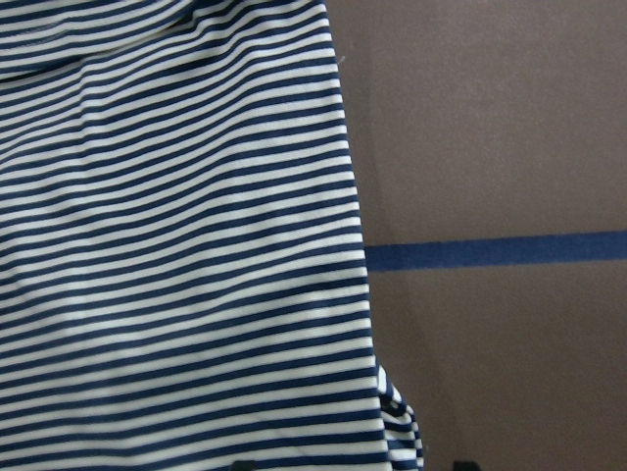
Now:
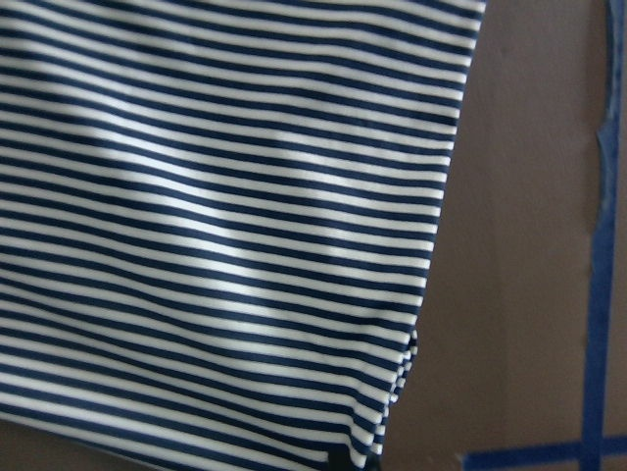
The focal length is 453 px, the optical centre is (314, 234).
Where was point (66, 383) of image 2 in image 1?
out of view
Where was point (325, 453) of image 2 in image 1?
out of view
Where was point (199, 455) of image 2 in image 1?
out of view
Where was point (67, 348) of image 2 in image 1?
out of view
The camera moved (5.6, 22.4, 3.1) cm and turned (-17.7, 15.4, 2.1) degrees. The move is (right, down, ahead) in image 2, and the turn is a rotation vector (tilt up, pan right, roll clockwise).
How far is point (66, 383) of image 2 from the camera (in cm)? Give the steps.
In image 1: out of view, so can't triangulate
Estimated depth ≈ 18.5 cm
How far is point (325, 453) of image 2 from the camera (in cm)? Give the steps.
In image 1: out of view, so can't triangulate
Estimated depth ≈ 18.4 cm
